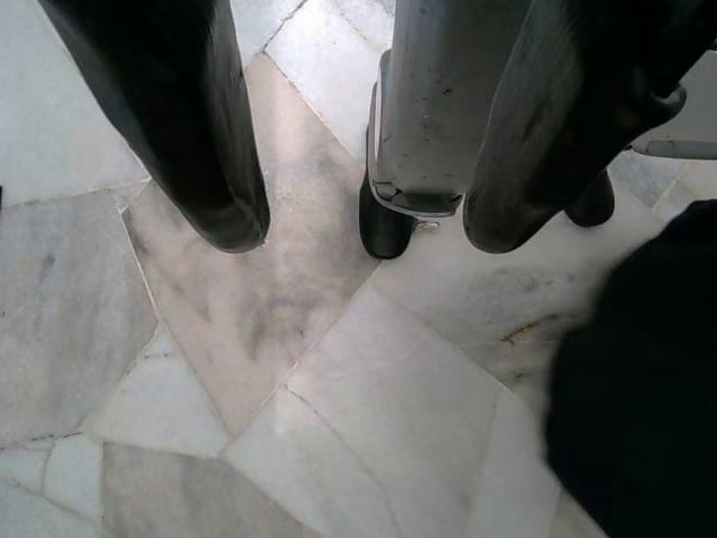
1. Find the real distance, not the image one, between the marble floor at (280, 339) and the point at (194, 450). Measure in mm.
185 millimetres
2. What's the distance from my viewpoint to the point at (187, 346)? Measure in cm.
59.3 centimetres
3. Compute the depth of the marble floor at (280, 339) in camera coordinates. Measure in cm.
59.5 centimetres
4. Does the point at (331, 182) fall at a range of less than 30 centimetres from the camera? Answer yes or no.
No
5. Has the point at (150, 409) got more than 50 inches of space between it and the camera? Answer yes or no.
No
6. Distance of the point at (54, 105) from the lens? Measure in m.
0.602 metres
